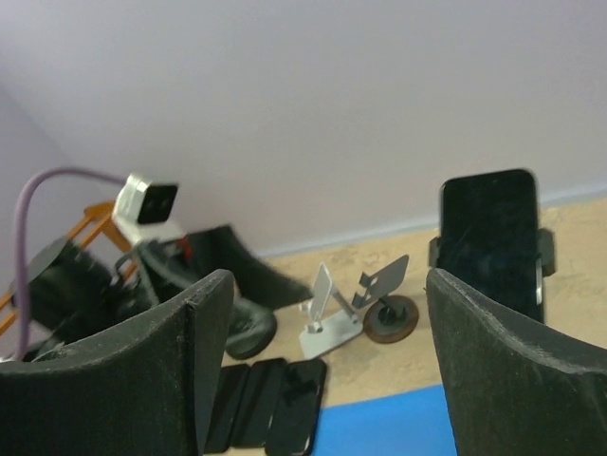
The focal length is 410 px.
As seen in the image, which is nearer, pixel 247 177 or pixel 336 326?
pixel 336 326

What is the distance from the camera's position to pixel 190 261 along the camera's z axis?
15.32 inches

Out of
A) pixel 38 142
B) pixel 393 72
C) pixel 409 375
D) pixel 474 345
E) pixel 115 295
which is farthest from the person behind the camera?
pixel 38 142

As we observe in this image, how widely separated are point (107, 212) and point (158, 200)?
1.548 feet

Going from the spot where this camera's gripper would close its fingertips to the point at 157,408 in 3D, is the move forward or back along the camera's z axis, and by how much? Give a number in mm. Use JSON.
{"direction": "back", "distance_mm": 60}

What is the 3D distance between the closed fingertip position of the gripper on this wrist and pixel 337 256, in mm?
708

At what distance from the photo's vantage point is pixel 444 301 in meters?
0.12

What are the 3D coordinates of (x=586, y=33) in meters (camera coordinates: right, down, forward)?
(0.381, -0.262, 0.527)

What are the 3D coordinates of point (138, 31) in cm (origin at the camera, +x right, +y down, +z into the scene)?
(-27.1, -32.4, 70.3)

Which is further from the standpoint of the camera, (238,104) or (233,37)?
(238,104)

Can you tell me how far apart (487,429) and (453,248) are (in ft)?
0.73

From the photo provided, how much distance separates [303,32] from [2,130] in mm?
642

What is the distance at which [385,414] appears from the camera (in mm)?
542

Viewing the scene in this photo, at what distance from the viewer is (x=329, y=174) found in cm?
79.4

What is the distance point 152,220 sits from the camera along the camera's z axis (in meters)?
0.38

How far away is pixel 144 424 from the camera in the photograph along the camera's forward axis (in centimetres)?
8.2

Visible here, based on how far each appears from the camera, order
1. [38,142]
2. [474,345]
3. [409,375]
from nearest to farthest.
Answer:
1. [474,345]
2. [409,375]
3. [38,142]

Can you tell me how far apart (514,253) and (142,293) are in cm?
31.1

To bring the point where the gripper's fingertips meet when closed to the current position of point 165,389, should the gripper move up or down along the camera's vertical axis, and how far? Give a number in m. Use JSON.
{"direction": "down", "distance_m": 0.018}

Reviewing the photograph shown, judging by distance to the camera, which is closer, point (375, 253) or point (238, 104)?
point (238, 104)

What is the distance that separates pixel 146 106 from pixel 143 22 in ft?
0.52

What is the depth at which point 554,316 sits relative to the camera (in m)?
0.53

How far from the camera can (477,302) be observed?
0.10m

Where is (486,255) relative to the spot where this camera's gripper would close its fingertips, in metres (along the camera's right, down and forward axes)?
(0.121, 0.002, 0.135)

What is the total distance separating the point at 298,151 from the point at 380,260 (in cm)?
25.8

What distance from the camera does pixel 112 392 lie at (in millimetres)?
71

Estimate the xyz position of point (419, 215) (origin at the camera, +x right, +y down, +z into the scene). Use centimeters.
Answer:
(23.0, -2.5, 80.1)
